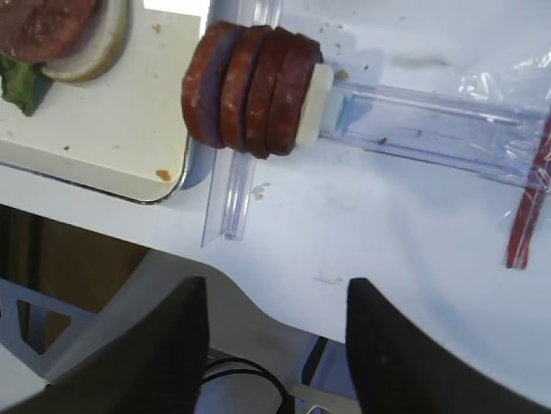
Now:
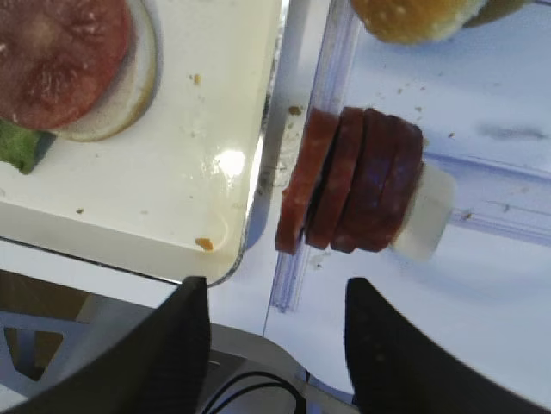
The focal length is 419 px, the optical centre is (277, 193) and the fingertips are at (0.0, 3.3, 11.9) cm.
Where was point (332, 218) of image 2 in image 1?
[233, 106]
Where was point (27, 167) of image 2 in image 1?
[28, 108]
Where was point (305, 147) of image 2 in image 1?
[205, 37]
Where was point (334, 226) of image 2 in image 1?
[238, 117]
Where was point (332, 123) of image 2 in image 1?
[234, 26]
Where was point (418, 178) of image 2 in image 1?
[311, 75]
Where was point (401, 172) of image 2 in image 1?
[292, 67]
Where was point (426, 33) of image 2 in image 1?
out of view
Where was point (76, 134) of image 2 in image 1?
[62, 74]
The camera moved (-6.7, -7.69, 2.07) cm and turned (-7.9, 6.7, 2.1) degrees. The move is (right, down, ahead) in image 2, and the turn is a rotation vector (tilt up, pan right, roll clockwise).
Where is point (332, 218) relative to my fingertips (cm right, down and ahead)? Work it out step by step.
Same point in image 1: (233, 106)
Lens distortion: small
Corrected for the turn = (233, 106) rotated by (7.9, -6.7, -2.1) degrees = (175, 44)
Disparity in y = 44 − 218 = -174 px
Pixels from centre = 44 − 193 = -149 px
Depth = (focal length × move down − pixels from centre × move ahead) ÷ disparity = (419 × (-7.69) − (-149) × 2.07) ÷ (-174) = (-3222.11 − (-308.43)) ÷ (-174) = -2913.68 ÷ (-174) = 16.7 cm
Right of the camera = (x − centre x) × depth ÷ focal length = (332 − 277) × 16.7 ÷ 419 = 2.2 cm
Down from the camera = (y − centre y) × depth ÷ focal length = (218 − 193) × 16.7 ÷ 419 = 1.0 cm
Offset = (right, down, depth) − fingertips = (2.2, 1.0, 16.7) − (0.0, 3.3, 11.9) = (2.2, -2.3, 4.8) cm
Would closing now pinch that exact spot? no
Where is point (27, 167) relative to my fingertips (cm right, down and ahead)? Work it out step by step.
Same point in image 1: (28, 108)
Lens distortion: small
Corrected for the turn = (28, 108) rotated by (7.9, -6.7, -2.1) degrees = (-60, 47)
Disparity in y = 47 − 167 = -120 px
Pixels from centre = 47 − 193 = -146 px
Depth = (focal length × move down − pixels from centre × move ahead) ÷ disparity = (419 × (-7.69) − (-146) × 2.07) ÷ (-120) = (-3222.11 − (-302.22)) ÷ (-120) = -2919.89 ÷ (-120) = 24.3 cm
Right of the camera = (x − centre x) × depth ÷ focal length = (27 − 277) × 24.3 ÷ 419 = -14.5 cm
Down from the camera = (y − centre y) × depth ÷ focal length = (167 − 193) × 24.3 ÷ 419 = -1.5 cm
Offset = (right, down, depth) − fingertips = (-14.5, -1.5, 24.3) − (0.0, 3.3, 11.9) = (-14.5, -4.8, 12.4) cm
Would closing now pinch that exact spot? no
